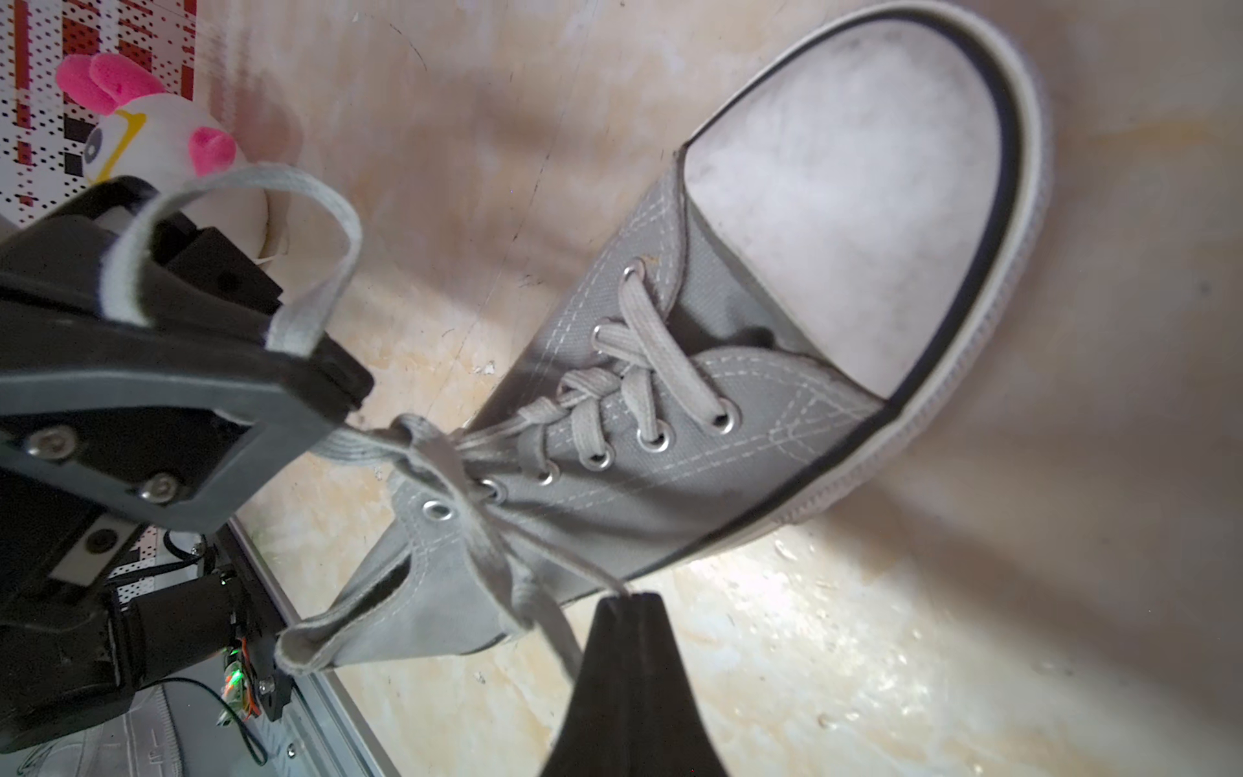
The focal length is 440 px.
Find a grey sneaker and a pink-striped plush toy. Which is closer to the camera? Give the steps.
Grey sneaker: pixel (774, 325), depth ≈ 9.4 cm
Pink-striped plush toy: pixel (157, 138), depth ≈ 27.5 cm
Comparison: 9.4 < 27.5
Answer: grey sneaker
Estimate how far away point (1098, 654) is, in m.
0.096
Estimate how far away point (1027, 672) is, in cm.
10.3
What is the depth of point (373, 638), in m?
0.154
